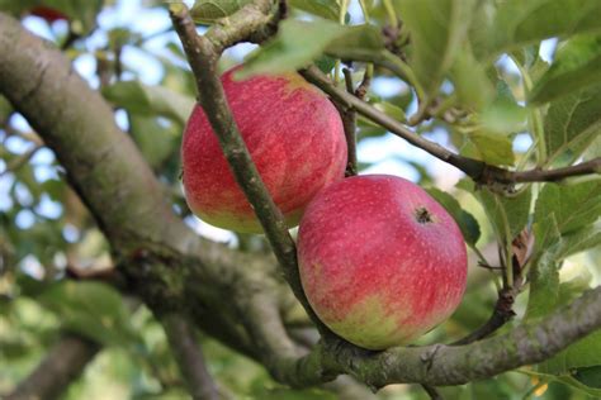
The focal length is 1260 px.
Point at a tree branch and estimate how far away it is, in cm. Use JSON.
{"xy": [237, 144], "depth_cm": 53.3}
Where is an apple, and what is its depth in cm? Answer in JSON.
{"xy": [381, 260], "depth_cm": 56.4}
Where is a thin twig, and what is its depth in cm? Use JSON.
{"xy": [349, 127], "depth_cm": 62.3}
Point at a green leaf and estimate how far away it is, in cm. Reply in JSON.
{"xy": [311, 46], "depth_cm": 46.0}
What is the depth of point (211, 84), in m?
0.507
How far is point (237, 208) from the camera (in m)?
0.607
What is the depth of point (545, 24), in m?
0.492
